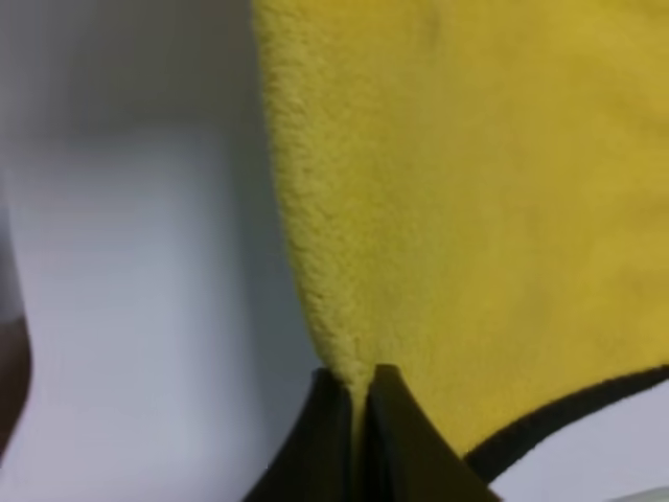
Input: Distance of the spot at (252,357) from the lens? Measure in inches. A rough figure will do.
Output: 9 in.
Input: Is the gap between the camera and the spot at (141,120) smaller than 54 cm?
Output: Yep.
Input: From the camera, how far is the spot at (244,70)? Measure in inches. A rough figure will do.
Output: 9 in.
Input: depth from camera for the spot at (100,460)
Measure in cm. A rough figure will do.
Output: 24 cm.
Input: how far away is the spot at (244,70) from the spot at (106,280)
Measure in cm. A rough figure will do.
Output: 9 cm.
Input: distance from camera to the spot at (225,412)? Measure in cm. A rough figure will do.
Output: 24 cm.
